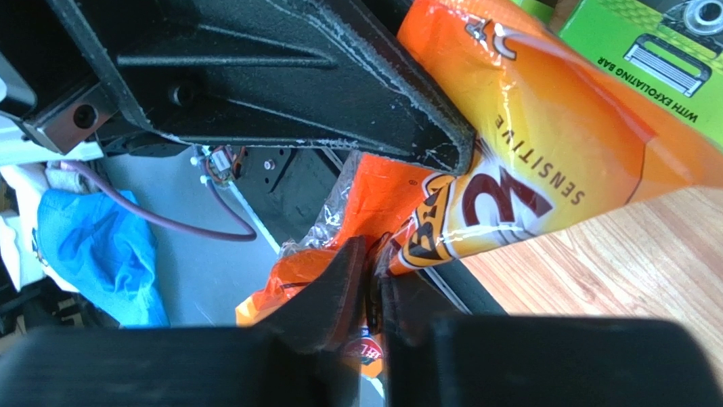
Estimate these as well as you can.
**camera to the blue cloth at pixel (96, 247) distance pls
A) 32.9 centimetres
B) 66.3 centimetres**
B

**At what distance from the camera does the small orange razor packet at pixel (543, 145) appear?
A) 7.8 centimetres
B) 3.6 centimetres**
A

**is point (179, 92) nearer to camera compared to point (520, 63)
A) No
B) Yes**
A

**How far away does point (116, 57) sit from the point where this was shot?
A) 2.2 centimetres
B) 9.8 centimetres
C) 4.6 centimetres**
B

